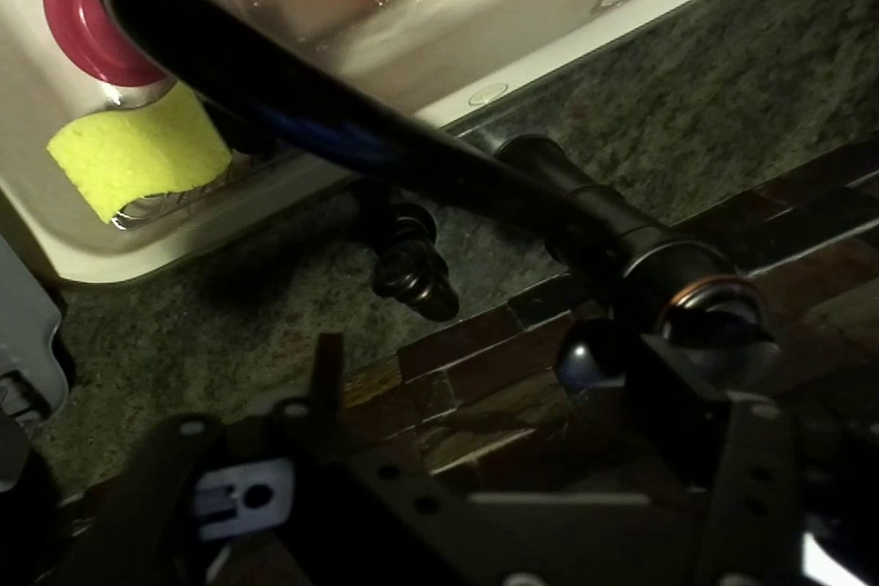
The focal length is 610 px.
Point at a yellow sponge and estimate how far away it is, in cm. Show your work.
Location: (131, 154)
Opposite edges: (69, 178), (212, 124)
Apparent size = √((212 - 69)² + (178 - 124)²) = 153 px
Actual size ≈ 11.5 cm
Depth = focal length · actual size / apparent size = 610 · 11.5 / 153 = 45.8 cm
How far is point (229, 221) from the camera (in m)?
0.459
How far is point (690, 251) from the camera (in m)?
0.247
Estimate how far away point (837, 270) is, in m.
0.360
